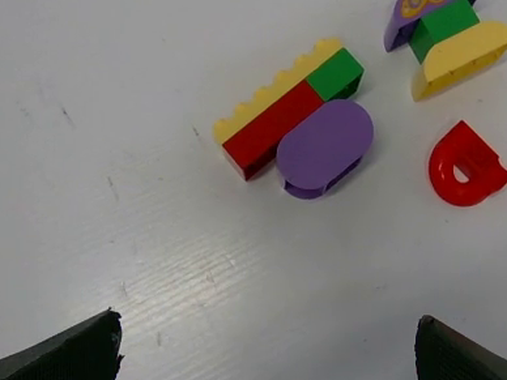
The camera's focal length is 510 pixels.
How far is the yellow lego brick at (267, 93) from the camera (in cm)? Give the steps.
True size ≈ 9.4 cm
Edge pixels: (214, 136), (336, 39)
Size in the image = √((336 - 214)² + (136 - 39)²) = 156 px
Depth = focal length × true size / size in the image = 510 × 9.4 / 156 = 30.7 cm
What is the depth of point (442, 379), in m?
0.122
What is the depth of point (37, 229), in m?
0.327
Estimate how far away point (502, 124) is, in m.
0.337
